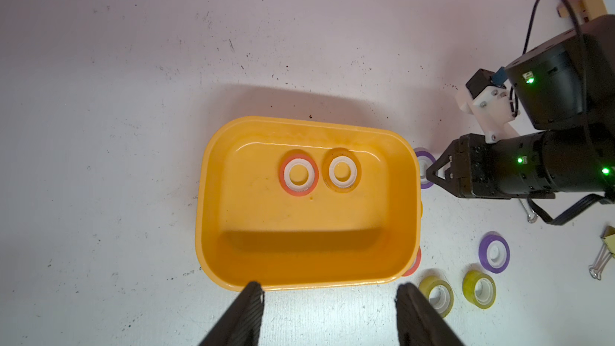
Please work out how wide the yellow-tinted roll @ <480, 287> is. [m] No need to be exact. Approximately 0.05 m.
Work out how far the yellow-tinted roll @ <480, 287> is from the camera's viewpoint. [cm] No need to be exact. That's 37 cm.
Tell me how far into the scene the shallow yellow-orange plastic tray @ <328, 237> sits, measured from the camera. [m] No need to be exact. The shallow yellow-orange plastic tray @ <328, 237> sits about 0.33 m away.
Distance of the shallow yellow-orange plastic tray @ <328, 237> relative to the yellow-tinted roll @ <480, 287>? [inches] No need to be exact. I'd say 10 in.
